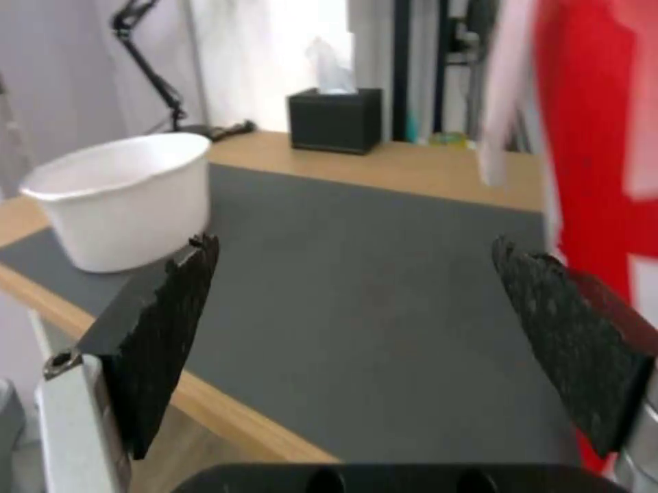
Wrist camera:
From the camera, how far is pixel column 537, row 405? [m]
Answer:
Pixel column 537, row 405 sits about 0.260 meters away.
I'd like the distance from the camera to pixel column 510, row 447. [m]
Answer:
Depth: 0.238 meters.
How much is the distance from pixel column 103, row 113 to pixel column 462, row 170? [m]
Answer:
It comes to 1.228 meters.
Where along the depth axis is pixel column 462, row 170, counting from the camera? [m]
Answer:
Roughly 0.650 meters from the viewpoint.
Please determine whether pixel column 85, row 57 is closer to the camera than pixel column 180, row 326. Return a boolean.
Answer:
false
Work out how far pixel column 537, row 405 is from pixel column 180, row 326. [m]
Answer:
About 0.274 meters.
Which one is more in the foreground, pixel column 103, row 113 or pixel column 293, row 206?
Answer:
Pixel column 293, row 206 is nearer the lens.
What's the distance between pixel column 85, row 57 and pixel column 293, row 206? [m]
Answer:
I get 1.033 meters.
